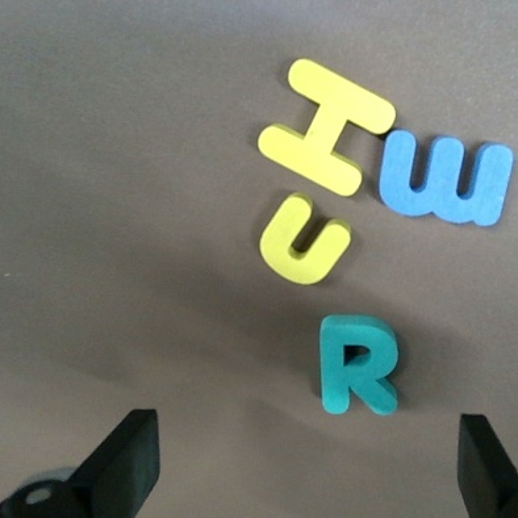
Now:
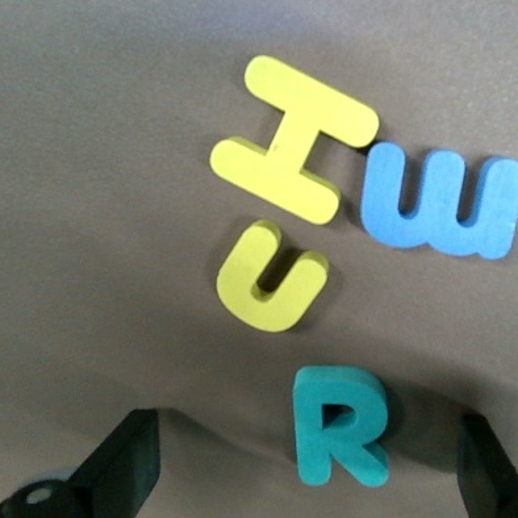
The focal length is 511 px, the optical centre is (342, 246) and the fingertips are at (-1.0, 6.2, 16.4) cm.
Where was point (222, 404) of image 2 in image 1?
[260, 344]
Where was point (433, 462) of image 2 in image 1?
[432, 395]
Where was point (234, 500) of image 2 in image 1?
[267, 425]
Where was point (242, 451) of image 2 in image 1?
[274, 384]
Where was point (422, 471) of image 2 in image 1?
[424, 402]
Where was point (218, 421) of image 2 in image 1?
[256, 358]
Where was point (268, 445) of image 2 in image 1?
[297, 377]
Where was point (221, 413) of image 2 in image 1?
[258, 352]
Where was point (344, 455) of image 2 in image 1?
[361, 389]
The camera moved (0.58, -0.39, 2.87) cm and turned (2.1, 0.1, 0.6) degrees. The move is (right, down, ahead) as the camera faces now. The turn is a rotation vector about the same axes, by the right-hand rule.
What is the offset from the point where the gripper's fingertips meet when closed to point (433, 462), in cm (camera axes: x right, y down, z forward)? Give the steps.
In image 1: (432, 395)
Lens distortion: small
With the camera's turn undone = (432, 395) rotated by (-2.1, -0.1, -0.6) degrees = (434, 415)
Disparity in y = 415 - 462 = -47 px
Pixels from centre = 415 - 246 = 169 px
Depth = (focal length · move down - pixels from centre · move ahead) / disparity = (511 · (-0.39) - 169 · 2.87) / (-47) = (-199.29 - 485.03) / (-47) = -684.32 / (-47) = 14.6 cm
Right of the camera = (x - centre x) · depth / focal length = (433 - 342) · 14.6 / 511 = 2.6 cm
Down from the camera = (y - centre y) · depth / focal length = (462 - 246) · 14.6 / 511 = 6.2 cm
From the fingertips = (right, down, depth) - fingertips = (2.6, 6.2, 14.6) - (-1.0, 6.2, 16.4) = (3.6, 0.0, -1.8) cm
Would the fingertips close on that exact spot? maybe
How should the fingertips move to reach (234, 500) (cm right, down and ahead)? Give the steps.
In image 1: (267, 425)
Lens distortion: small
With the camera's turn undone = (267, 425) rotated by (-2.1, -0.1, -0.6) degrees = (267, 447)
Disparity in y = 447 - 500 = -53 px
Pixels from centre = 447 - 246 = 201 px
Depth = (focal length · move down - pixels from centre · move ahead) / disparity = (511 · (-0.39) - 201 · 2.87) / (-53) = (-199.29 - 576.87) / (-53) = -776.16 / (-53) = 14.6 cm
Right of the camera = (x - centre x) · depth / focal length = (234 - 342) · 14.6 / 511 = -3.1 cm
Down from the camera = (y - centre y) · depth / focal length = (500 - 246) · 14.6 / 511 = 7.3 cm
From the fingertips = (right, down, depth) - fingertips = (-3.1, 7.3, 14.6) - (-1.0, 6.2, 16.4) = (-2.1, 1.1, -1.8) cm
Would the fingertips close on that exact spot? maybe
